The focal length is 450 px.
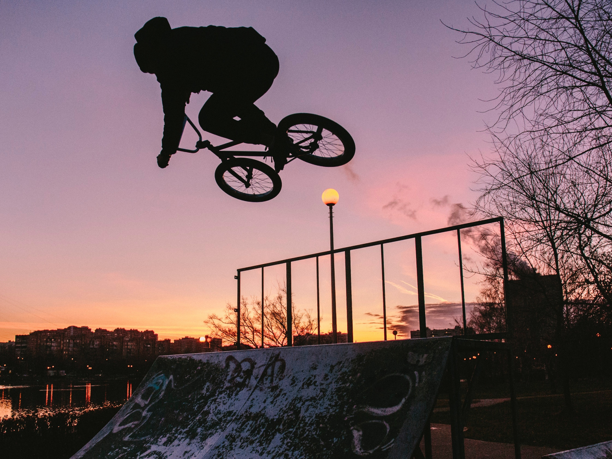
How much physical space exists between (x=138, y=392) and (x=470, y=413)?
14.8 m

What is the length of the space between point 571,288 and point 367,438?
5.01m

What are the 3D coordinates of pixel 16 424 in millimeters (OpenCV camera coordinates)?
(-9046, 6069, 13768)

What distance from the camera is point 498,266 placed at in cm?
1304

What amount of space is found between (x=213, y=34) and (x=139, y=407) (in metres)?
4.48

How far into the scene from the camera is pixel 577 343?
34.2 ft

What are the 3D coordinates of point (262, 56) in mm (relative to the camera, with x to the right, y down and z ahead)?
(-307, -1217, 3146)

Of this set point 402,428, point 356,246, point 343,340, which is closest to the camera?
point 402,428

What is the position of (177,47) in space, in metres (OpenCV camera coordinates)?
(-0.87, -1.22, 2.99)

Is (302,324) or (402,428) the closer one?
(402,428)

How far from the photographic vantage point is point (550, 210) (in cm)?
516

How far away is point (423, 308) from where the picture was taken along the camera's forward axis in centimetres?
463

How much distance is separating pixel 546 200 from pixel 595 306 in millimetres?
1845

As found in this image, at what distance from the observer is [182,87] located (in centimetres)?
319

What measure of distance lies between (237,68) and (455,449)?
10.2ft

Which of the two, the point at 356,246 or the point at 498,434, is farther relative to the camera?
the point at 498,434

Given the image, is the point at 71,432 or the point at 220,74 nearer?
the point at 220,74

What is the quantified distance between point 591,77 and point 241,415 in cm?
416

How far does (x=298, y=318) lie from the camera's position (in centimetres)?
2458

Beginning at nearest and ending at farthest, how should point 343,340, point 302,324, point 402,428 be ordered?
point 402,428
point 343,340
point 302,324

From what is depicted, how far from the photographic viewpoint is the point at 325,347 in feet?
13.8

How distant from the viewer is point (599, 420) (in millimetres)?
14070

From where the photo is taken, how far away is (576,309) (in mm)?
7565
